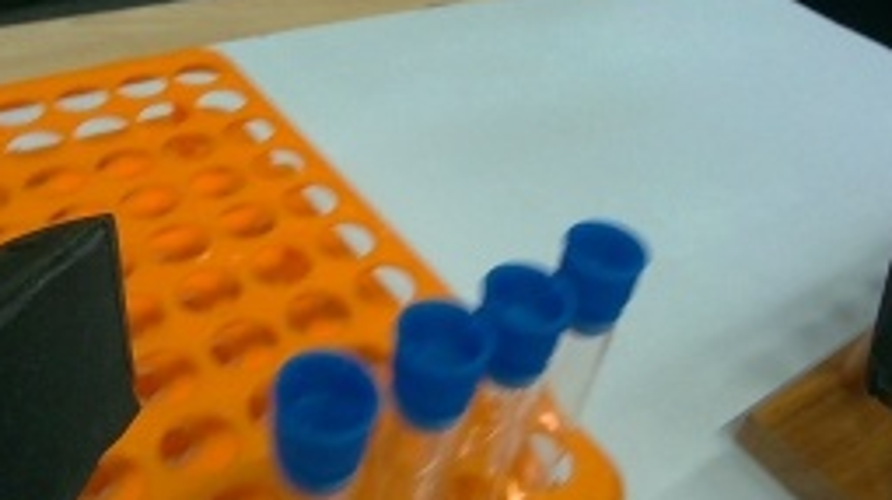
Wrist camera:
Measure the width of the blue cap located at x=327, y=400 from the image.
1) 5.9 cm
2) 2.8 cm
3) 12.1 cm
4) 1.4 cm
4)
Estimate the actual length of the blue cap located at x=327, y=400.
2.1 cm
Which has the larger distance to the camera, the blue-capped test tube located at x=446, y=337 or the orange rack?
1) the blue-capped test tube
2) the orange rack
2)
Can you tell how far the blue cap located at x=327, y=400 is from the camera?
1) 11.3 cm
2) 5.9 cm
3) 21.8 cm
1)
